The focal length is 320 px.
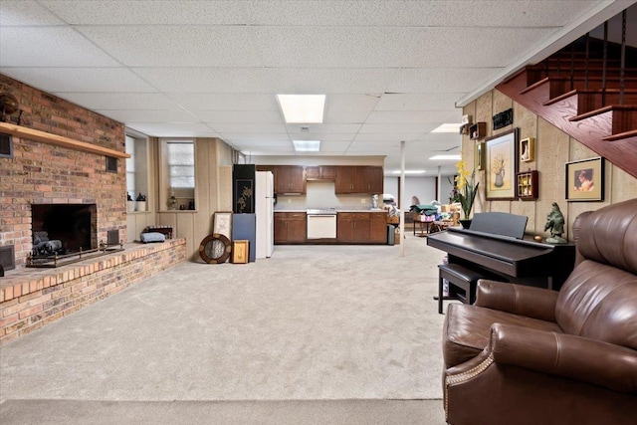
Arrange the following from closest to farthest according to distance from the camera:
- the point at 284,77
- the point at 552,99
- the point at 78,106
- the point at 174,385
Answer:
the point at 174,385
the point at 552,99
the point at 284,77
the point at 78,106

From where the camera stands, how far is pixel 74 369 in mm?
2080

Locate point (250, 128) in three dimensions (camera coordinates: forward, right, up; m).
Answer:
(5.20, -1.10, 1.35)

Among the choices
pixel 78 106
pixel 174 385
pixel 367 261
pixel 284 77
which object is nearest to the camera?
pixel 174 385

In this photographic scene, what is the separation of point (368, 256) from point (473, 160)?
10.5ft

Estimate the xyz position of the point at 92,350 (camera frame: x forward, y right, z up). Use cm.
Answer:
(235, -165, -101)

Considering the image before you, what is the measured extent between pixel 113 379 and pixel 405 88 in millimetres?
3390

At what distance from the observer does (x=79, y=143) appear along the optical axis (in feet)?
11.9

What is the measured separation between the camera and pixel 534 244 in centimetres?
224

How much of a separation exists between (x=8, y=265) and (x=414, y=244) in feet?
24.3

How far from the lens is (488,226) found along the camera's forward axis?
2885 millimetres

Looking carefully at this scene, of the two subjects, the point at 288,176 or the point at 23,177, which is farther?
the point at 288,176

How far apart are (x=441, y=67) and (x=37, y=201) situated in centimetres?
415

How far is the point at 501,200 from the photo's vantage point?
3.16 meters

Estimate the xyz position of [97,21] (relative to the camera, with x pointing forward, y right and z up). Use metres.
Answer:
(2.08, -1.43, 1.24)

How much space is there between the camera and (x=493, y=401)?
1.27 meters

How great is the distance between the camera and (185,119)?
4617 millimetres

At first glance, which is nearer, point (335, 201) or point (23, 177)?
point (23, 177)

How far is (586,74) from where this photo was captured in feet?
7.43

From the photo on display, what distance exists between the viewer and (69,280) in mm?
3102

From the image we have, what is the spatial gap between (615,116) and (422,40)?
128 cm

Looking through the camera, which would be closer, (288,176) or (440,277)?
(440,277)

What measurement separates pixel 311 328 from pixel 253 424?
3.93 feet
